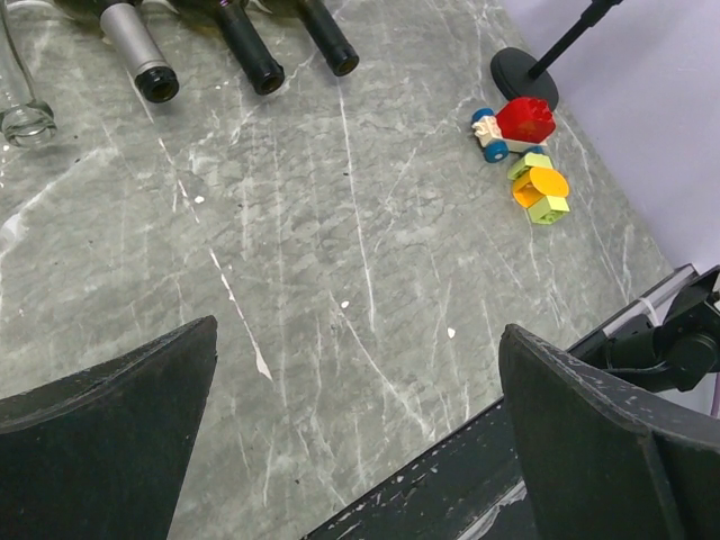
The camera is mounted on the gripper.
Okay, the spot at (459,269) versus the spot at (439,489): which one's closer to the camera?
the spot at (439,489)
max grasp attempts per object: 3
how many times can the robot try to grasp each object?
3 times
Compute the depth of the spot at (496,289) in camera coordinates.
around 49.4 cm
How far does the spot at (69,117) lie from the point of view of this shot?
around 36.7 cm
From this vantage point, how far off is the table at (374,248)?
around 44.5 cm
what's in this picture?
a grey marble-patterned surface seen between two dark gripper fingers, with the necks of some glass bottles at the top left and a few colourful toy blocks, some on blue wheels, near a black stand at the upper right.
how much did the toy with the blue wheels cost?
can't tell from a photo
